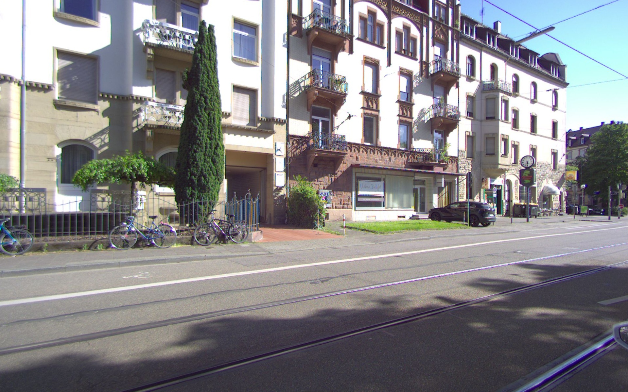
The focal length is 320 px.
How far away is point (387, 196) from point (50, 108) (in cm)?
1937

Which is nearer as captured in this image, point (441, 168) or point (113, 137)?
point (113, 137)

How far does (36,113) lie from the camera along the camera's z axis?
12952 mm

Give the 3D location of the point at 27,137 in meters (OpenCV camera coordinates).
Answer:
(-11.50, -2.33, 12.84)

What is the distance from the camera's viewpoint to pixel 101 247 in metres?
8.99

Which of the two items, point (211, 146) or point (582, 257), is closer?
point (582, 257)

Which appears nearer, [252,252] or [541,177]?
[252,252]

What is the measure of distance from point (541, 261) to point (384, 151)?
1593 centimetres

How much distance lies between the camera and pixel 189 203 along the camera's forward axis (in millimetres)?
10821

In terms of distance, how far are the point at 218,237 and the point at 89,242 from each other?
3515mm

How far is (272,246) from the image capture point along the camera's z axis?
10.5 meters

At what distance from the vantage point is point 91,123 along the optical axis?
45.7 ft

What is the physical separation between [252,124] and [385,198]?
35.6 feet

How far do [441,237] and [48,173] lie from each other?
1642cm

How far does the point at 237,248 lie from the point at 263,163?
31.5 feet

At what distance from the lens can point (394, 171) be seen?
931 inches

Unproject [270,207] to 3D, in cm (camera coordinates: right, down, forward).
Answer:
(-257, 52, 1821)

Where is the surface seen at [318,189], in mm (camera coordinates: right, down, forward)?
(151, -535, 19735)

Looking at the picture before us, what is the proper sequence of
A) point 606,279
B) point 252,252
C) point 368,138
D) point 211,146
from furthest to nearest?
point 368,138
point 211,146
point 252,252
point 606,279

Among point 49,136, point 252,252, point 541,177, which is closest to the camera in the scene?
point 252,252

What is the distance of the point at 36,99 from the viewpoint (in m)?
12.9

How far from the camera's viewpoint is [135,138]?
14497 millimetres

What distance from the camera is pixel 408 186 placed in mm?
24556
